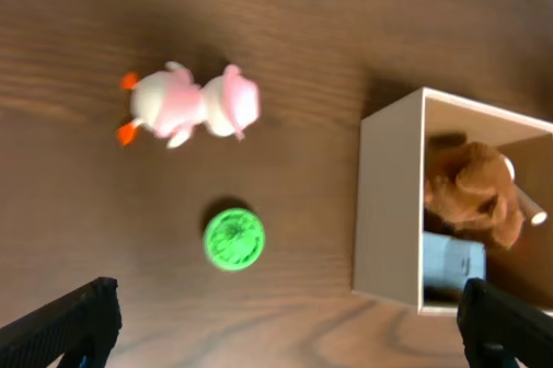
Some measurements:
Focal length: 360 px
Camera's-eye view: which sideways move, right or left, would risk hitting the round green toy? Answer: left
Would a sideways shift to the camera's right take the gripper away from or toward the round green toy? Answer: away from
